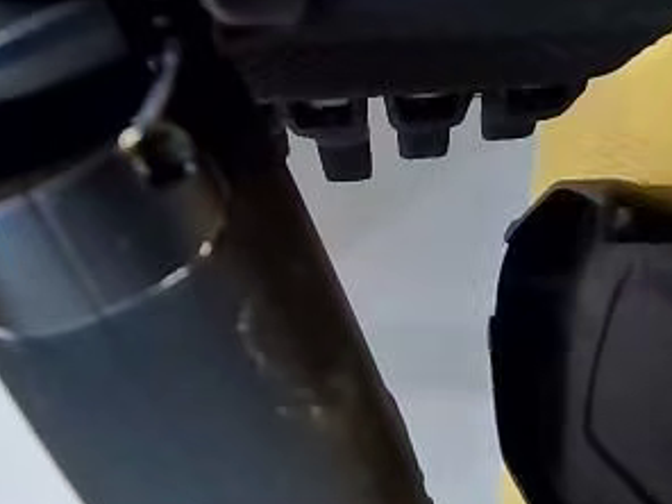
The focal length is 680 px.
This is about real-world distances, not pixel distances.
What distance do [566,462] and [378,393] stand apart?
0.141 m

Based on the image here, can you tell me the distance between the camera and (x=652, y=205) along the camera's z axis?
0.156m

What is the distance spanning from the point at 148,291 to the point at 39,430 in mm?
18

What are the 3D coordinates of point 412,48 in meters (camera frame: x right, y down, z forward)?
(0.007, -0.019, 0.067)

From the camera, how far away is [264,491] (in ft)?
0.219

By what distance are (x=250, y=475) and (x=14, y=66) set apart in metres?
0.041

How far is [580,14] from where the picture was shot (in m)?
0.063

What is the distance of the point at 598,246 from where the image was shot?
168mm

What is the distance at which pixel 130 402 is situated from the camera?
6.1cm

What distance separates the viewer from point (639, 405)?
16.8 cm

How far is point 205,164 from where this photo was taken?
59 mm

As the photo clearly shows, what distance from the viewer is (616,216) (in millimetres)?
160

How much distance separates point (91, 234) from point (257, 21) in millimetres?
23

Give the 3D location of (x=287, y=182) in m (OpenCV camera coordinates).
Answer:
(-0.005, -0.007, 0.068)

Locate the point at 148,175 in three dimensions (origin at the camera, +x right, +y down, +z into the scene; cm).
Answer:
(-1.5, -0.6, 5.6)

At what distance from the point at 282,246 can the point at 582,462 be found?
15.0cm

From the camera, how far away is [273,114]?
0.263 ft
